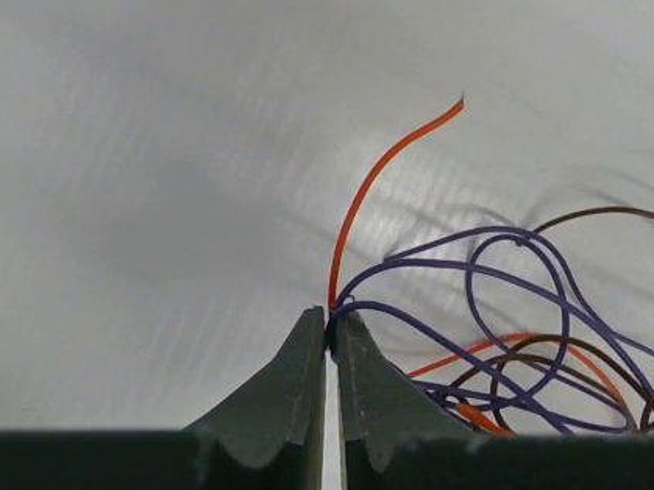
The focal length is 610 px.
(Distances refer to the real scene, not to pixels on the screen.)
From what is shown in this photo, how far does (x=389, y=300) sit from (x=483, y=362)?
0.04m

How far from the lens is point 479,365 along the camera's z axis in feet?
0.67

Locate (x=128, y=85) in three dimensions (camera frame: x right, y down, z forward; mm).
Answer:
(-60, -47, 182)

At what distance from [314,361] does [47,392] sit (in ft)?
0.42

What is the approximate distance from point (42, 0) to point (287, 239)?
0.10m

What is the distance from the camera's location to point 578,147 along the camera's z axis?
0.20m

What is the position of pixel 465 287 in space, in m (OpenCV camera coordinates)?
(0.044, 0.014, 0.200)

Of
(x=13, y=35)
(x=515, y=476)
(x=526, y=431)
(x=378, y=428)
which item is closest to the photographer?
(x=515, y=476)

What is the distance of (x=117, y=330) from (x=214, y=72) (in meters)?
0.09

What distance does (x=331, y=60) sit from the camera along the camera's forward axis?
18.5 cm

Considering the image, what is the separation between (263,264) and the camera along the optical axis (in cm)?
19.3

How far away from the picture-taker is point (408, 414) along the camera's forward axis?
0.274 feet

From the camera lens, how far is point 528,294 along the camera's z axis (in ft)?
0.66

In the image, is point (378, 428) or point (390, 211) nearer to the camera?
point (378, 428)

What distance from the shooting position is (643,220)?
0.20 meters

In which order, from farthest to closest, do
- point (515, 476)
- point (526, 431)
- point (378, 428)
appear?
point (526, 431)
point (378, 428)
point (515, 476)

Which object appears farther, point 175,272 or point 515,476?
point 175,272

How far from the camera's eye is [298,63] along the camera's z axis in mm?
185

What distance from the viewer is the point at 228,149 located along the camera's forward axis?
187mm

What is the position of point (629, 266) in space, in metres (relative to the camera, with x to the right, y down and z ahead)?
(0.101, 0.007, 0.204)

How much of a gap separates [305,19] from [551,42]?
7.7 cm

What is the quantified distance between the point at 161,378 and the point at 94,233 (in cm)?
5.1
